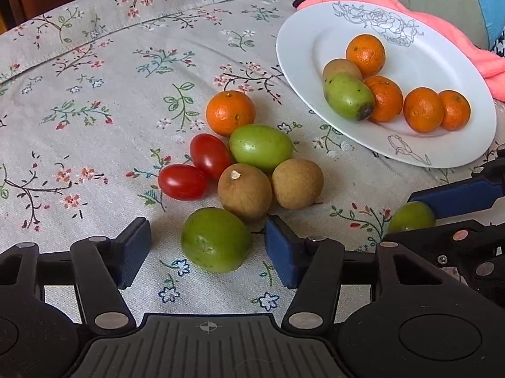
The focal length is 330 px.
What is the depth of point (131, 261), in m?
0.116
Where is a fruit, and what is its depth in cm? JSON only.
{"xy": [215, 237], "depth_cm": 14.2}
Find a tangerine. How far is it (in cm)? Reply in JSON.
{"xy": [230, 109], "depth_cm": 19.5}
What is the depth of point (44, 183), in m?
0.187
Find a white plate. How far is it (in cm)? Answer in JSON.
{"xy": [316, 35], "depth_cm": 27.3}
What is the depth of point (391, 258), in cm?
8.3
